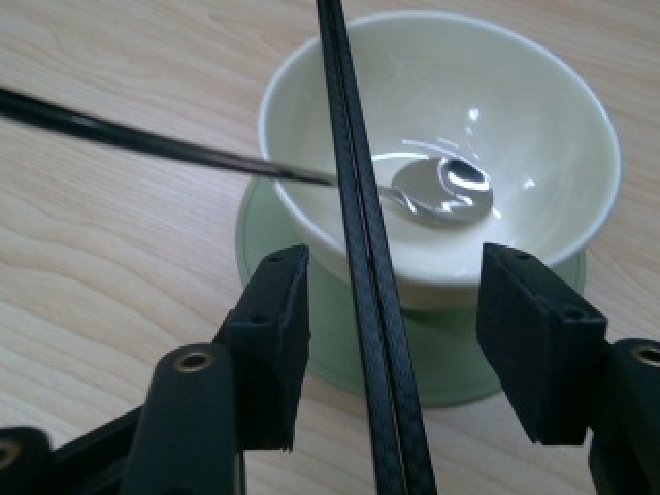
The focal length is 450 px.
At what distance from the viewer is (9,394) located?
0.177 metres

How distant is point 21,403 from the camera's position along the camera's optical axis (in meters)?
0.175

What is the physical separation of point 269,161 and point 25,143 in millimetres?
173

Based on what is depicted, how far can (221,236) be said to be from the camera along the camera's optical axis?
8.27 inches

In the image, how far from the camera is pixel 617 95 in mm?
255

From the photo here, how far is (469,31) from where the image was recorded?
178 mm

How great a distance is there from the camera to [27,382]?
179mm

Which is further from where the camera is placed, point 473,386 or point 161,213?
point 161,213

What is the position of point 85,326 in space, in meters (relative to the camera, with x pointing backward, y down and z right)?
(-0.189, 0.033, -0.100)

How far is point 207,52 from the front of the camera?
27.2 centimetres

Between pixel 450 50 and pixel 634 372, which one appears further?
pixel 450 50

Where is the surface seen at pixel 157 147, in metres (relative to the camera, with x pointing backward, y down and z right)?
(-0.109, -0.024, -0.041)

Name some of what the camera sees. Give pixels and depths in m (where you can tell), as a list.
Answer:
- cream bowl [549, 133]: 0.173 m
- black chopsticks [357, 207]
- green saucer [333, 341]: 0.184 m

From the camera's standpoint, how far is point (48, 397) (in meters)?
0.176

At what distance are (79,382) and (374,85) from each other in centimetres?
16.7

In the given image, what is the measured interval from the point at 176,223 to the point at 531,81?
16.6cm

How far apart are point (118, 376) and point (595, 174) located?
7.55 inches

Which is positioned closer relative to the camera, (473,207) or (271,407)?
(271,407)
